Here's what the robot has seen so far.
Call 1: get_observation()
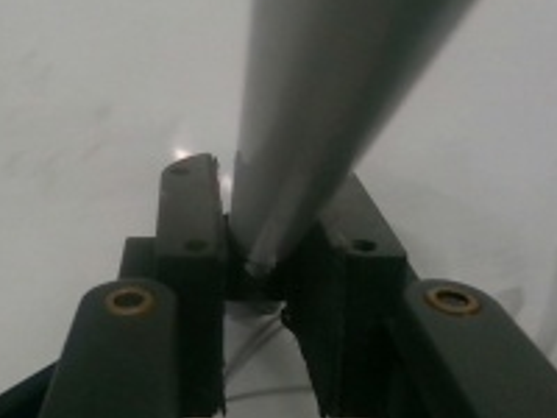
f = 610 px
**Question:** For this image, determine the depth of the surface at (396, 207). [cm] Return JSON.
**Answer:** {"result_cm": 11.9}

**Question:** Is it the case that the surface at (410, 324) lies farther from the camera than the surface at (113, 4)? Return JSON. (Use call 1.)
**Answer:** {"result": false}

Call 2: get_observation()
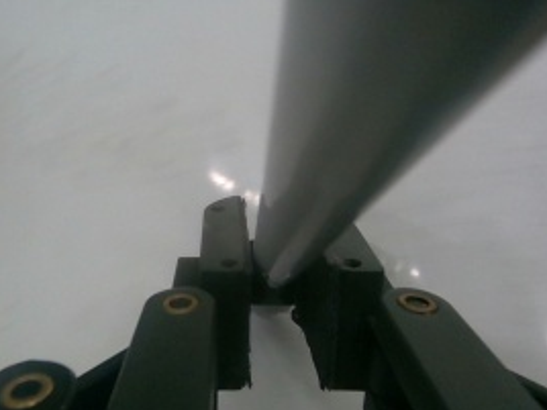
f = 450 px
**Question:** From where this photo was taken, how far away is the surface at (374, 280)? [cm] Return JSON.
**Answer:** {"result_cm": 7.8}

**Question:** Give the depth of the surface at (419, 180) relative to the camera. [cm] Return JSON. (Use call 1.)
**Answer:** {"result_cm": 11.8}

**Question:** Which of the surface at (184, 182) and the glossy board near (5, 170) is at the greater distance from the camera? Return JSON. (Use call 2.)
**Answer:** {"result": "glossy board near (5, 170)"}

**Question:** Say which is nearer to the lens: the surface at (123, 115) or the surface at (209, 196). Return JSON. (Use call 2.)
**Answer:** {"result": "surface at (209, 196)"}

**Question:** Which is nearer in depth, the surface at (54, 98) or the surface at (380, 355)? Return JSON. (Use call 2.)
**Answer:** {"result": "surface at (380, 355)"}

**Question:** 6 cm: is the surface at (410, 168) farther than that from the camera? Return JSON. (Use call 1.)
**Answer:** {"result": true}

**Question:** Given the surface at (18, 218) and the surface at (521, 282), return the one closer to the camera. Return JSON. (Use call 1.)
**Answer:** {"result": "surface at (521, 282)"}

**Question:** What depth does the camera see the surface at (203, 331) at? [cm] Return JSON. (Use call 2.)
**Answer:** {"result_cm": 6.4}

